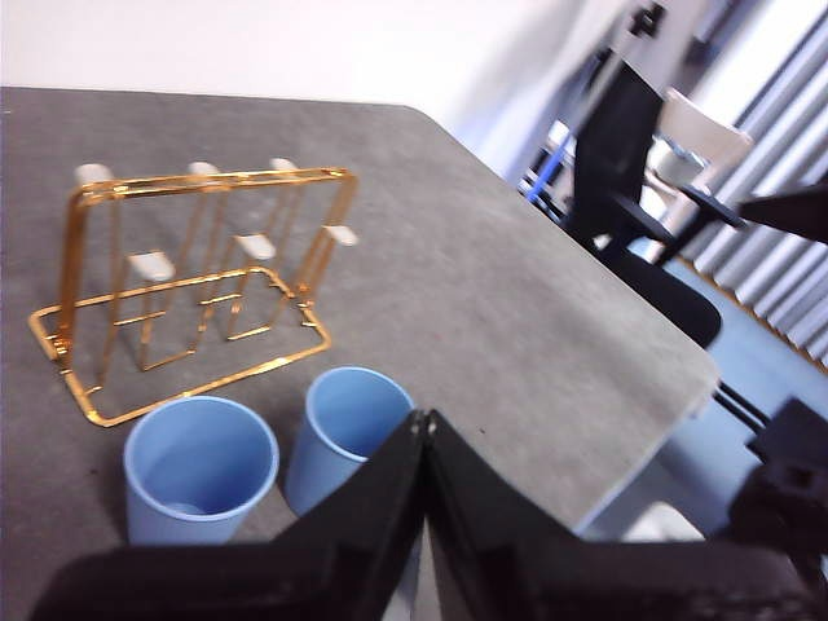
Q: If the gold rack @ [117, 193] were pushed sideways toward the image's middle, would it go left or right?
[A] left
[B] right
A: B
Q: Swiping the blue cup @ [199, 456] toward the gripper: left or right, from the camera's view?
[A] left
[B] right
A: B
